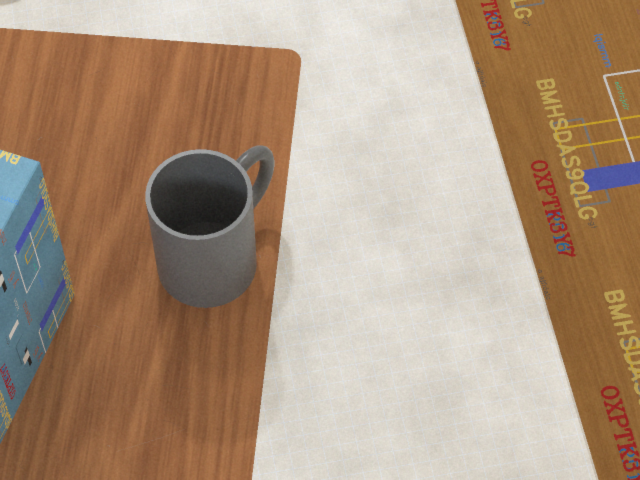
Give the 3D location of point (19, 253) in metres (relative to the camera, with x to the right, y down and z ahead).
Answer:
(-0.179, 0.008, 0.957)

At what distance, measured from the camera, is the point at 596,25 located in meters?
2.33

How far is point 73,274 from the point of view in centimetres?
109.1

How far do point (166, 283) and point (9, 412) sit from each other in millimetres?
134

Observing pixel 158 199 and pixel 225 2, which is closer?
pixel 158 199

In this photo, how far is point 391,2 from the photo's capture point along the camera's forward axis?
1213 mm

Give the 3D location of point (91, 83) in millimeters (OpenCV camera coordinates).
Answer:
(-167, -114, 1173)

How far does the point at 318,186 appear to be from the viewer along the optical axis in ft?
3.70

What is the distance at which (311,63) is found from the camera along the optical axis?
118.4cm

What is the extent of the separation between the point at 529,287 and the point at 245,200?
0.20 m

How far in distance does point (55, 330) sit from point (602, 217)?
1236mm

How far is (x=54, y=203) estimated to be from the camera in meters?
1.12

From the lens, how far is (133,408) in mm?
1041

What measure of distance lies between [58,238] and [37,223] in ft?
0.15

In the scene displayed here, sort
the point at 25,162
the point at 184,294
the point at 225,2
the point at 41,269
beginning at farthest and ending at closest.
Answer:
the point at 225,2
the point at 184,294
the point at 41,269
the point at 25,162

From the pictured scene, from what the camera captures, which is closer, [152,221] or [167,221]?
[152,221]

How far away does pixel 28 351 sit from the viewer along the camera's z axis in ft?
3.37
